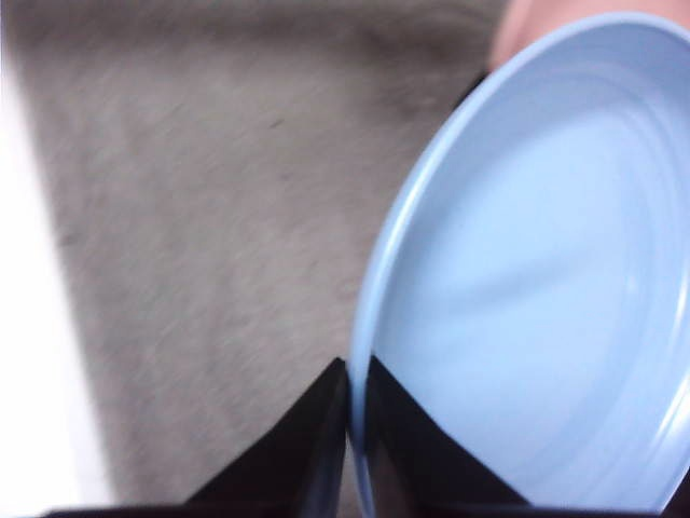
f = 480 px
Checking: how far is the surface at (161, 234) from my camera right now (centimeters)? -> 30.2 centimeters
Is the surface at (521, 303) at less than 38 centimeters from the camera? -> yes
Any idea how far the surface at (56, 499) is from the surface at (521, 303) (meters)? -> 0.239 meters
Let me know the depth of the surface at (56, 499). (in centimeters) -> 23.8 centimeters
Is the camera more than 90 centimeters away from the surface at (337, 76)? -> no
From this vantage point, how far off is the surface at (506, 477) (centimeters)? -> 16.4 centimeters
